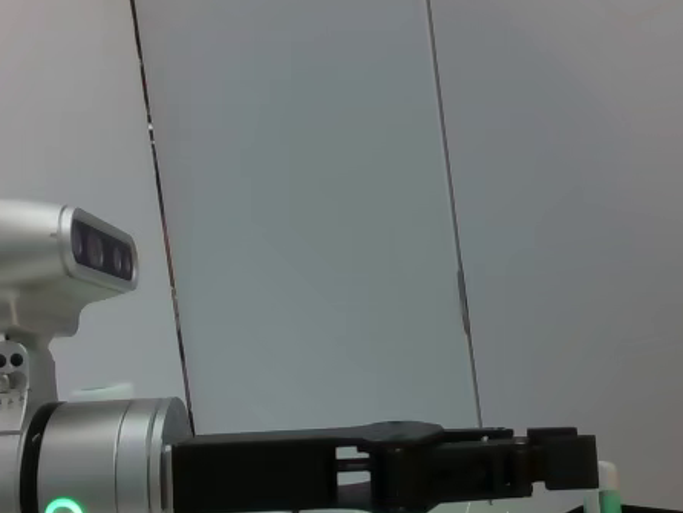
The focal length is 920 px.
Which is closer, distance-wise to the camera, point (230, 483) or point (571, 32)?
point (230, 483)

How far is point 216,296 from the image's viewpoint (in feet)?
3.030

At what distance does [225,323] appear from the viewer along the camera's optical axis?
91.7 cm

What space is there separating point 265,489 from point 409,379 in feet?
1.261

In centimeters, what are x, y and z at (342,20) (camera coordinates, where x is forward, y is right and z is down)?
(75.5, 0.1, -18.8)

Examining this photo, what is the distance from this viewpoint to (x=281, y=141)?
82.7 cm

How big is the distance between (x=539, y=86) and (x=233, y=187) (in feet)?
1.168

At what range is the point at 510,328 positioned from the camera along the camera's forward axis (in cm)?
65.7

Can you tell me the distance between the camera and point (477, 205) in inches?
26.36

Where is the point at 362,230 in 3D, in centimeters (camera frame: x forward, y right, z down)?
(76.0, 1.7, -2.1)

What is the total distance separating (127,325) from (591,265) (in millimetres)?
520

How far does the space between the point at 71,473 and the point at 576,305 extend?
14.70 inches

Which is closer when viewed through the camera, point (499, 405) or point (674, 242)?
point (674, 242)

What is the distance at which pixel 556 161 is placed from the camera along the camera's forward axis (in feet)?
2.024

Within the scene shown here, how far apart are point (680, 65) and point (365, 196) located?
0.912 ft

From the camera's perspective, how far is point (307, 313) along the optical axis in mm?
823

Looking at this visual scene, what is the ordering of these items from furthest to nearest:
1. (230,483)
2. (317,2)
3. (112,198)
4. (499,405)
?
(112,198) → (317,2) → (499,405) → (230,483)

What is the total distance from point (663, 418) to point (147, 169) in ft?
1.971

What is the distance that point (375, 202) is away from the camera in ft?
2.445

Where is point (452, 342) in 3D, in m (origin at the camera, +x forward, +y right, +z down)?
(0.699, 0.084, 0.065)

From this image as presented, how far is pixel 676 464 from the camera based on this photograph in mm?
575

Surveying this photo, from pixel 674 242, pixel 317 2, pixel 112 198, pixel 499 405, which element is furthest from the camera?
pixel 112 198
